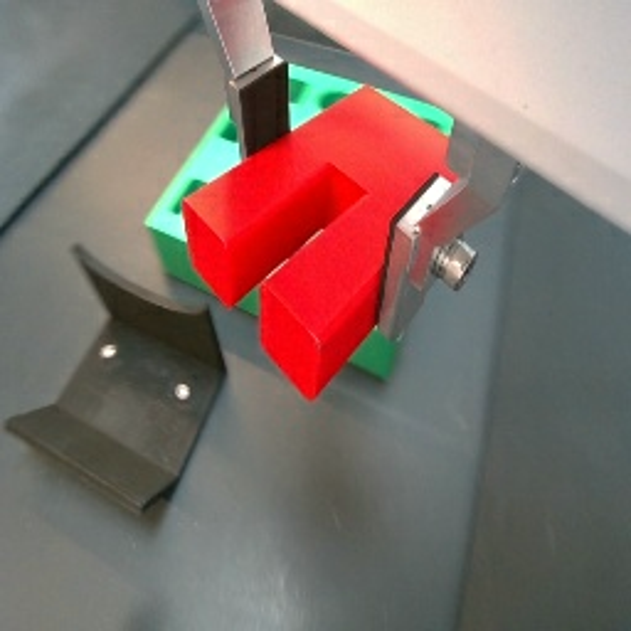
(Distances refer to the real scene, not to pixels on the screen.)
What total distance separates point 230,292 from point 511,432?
23.6cm

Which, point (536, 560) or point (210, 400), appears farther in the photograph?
point (210, 400)

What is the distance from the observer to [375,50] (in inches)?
3.02

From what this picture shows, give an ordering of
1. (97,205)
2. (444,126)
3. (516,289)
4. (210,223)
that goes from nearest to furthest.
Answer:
(210,223), (516,289), (444,126), (97,205)

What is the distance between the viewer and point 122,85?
0.507 meters

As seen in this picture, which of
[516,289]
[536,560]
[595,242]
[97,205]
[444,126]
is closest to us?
[536,560]

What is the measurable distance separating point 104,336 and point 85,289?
0.058 m

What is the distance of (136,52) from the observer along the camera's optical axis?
0.528 m

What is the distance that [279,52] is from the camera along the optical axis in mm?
556

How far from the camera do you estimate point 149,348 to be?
332 mm

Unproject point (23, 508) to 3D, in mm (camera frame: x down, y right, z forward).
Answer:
(107, -210, 281)

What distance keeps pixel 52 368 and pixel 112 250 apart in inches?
4.18

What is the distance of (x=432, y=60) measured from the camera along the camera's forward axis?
7.0 centimetres

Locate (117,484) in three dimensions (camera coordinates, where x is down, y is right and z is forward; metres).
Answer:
(0.084, -0.127, 0.254)

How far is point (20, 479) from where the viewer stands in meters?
0.291

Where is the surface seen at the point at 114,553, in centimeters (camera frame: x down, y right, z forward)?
(12.5, -13.6, 26.7)

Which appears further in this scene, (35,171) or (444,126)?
(35,171)

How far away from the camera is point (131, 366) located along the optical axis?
32.5 centimetres

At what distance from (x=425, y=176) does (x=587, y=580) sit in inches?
7.30

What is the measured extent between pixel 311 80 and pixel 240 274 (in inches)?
13.98

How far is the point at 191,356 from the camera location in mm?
325

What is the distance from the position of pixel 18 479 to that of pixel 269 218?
0.937 ft

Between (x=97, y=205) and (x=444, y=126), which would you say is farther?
(x=97, y=205)
